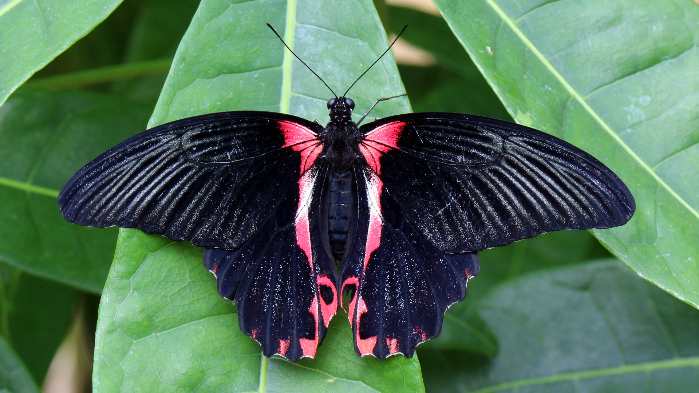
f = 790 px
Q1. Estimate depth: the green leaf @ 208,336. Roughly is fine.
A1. 7 inches

